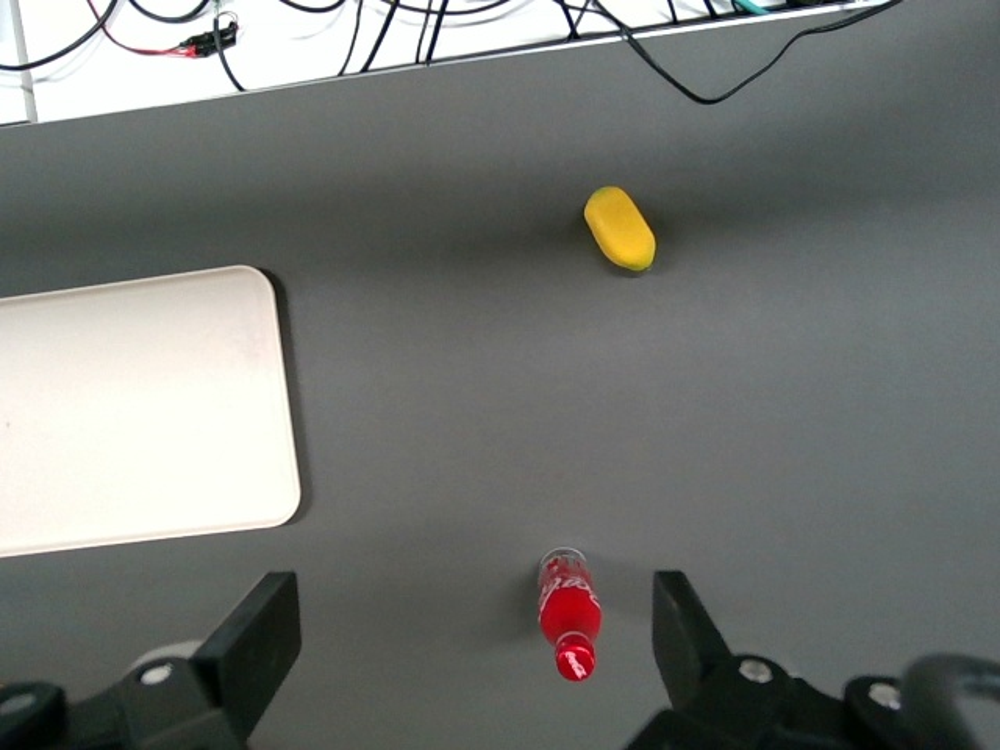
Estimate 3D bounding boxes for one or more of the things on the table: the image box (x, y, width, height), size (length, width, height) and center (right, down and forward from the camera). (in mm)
red soda bottle: [539, 548, 63, 133]; [46, 44, 182]; [58, 189, 514] mm

